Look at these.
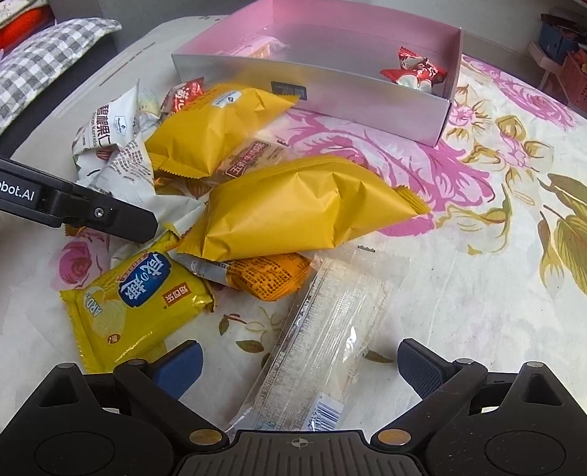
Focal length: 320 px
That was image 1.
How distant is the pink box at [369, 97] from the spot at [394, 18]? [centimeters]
20.0
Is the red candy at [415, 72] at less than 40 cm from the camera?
Yes
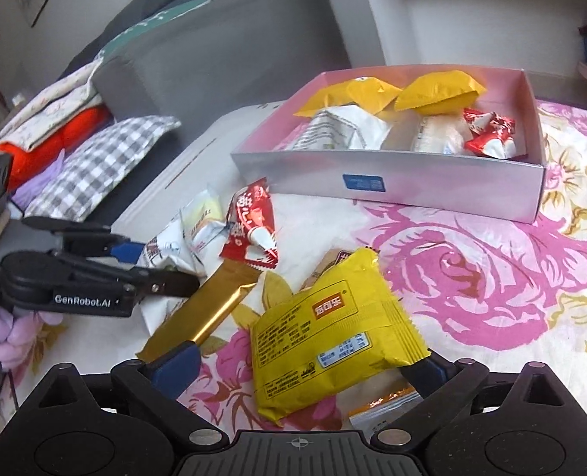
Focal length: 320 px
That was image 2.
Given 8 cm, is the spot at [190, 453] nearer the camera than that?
Yes
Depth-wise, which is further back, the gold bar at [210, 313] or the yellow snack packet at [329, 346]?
gold bar
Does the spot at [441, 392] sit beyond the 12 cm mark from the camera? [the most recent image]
No
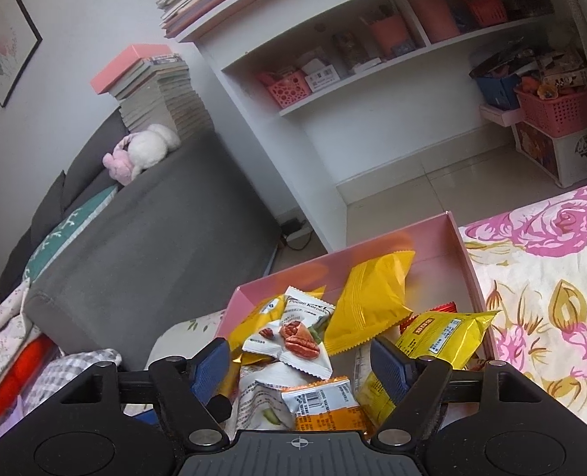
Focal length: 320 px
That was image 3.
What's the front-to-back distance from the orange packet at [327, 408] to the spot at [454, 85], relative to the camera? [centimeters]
75.7
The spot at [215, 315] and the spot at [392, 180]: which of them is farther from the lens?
spot at [392, 180]
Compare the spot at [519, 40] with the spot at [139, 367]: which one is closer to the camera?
spot at [139, 367]
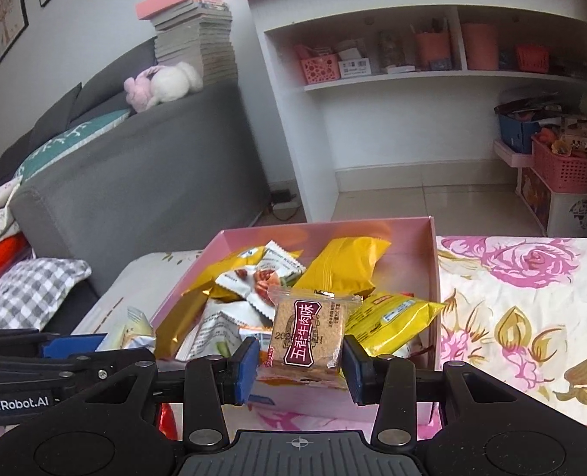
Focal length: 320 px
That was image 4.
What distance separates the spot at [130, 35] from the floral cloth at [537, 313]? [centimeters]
149.4
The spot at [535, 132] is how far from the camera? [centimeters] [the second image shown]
17.6
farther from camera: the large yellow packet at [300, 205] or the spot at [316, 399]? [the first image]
large yellow packet at [300, 205]
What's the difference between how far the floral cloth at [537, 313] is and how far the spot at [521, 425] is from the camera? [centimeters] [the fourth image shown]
17.5
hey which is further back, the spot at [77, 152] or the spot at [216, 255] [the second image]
spot at [77, 152]
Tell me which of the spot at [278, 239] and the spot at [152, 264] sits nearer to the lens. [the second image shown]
spot at [152, 264]
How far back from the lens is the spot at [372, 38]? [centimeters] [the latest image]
88.1
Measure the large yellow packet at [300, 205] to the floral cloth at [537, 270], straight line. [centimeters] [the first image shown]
17.2
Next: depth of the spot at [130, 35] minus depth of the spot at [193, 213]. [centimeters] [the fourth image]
18.8
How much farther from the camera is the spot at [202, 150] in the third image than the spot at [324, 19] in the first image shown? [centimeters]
60.1
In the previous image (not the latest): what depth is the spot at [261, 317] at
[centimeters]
28.6
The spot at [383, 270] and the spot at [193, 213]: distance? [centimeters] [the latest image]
61.5
